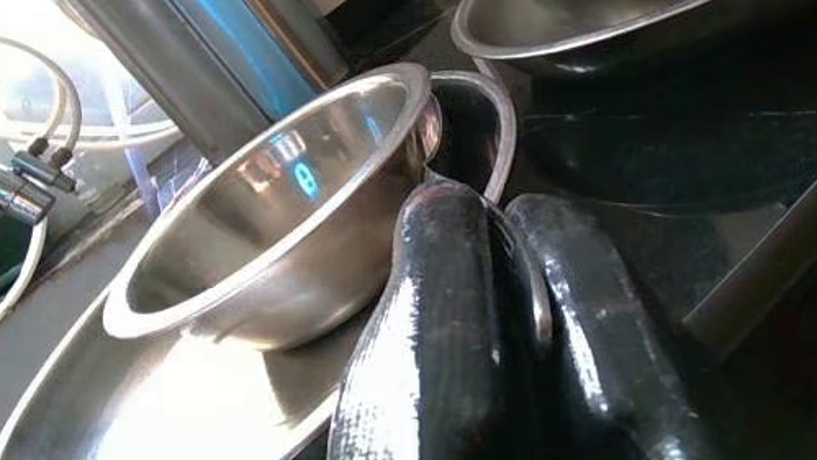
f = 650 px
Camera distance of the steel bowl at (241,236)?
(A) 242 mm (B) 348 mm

A

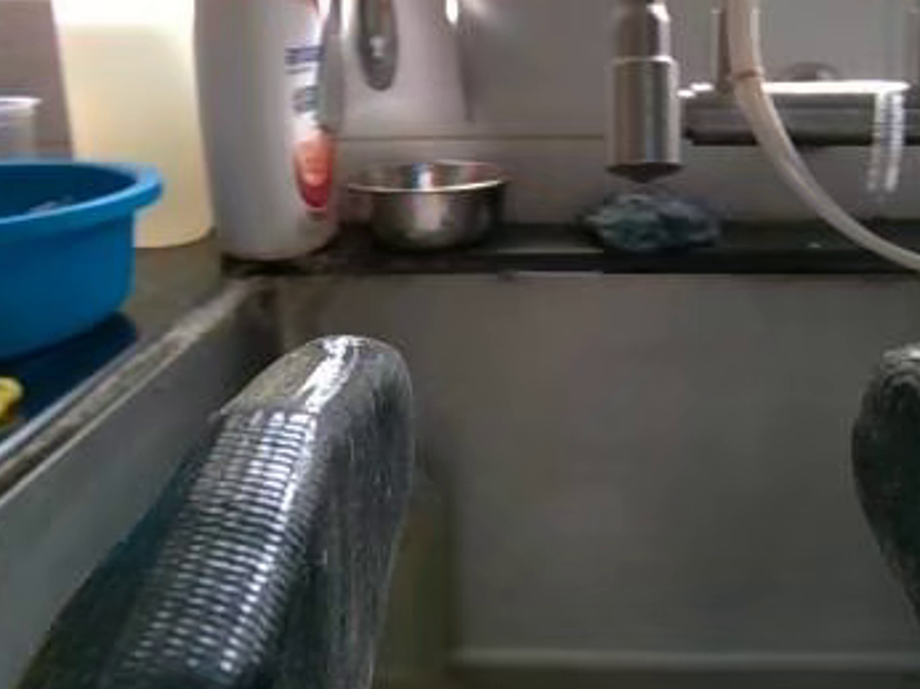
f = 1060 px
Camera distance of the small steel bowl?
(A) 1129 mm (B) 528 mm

B

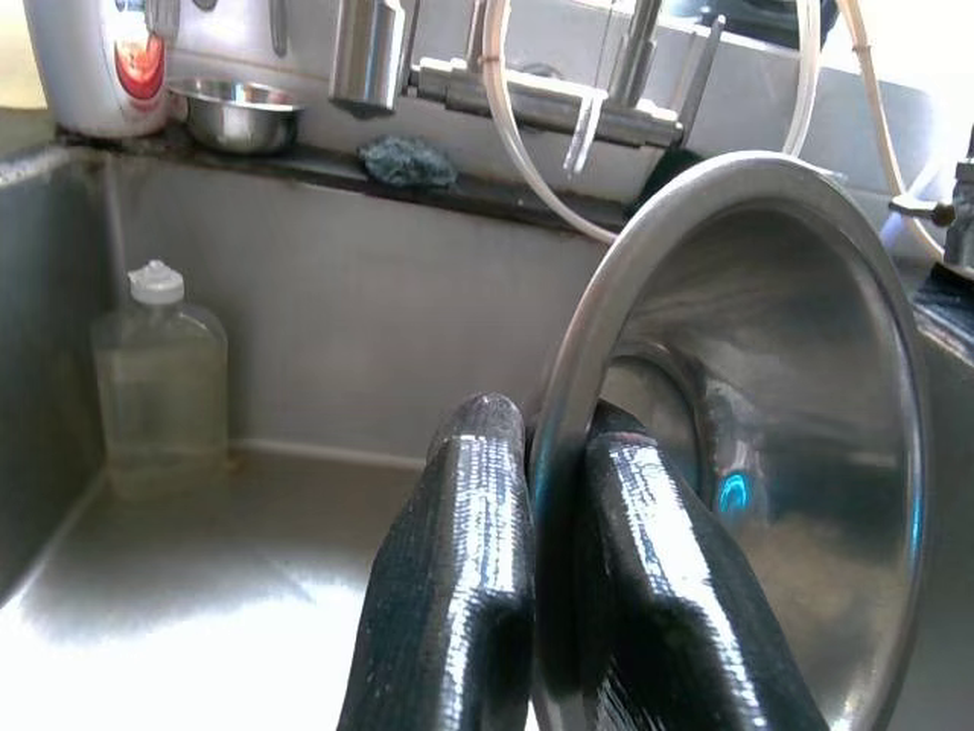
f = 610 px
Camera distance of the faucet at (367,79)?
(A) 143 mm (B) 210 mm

B

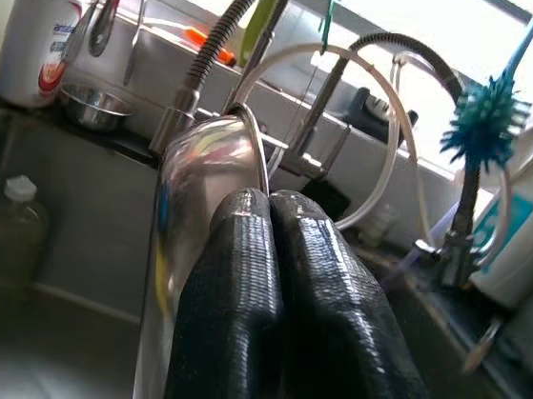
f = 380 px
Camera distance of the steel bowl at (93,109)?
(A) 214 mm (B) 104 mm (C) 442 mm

C

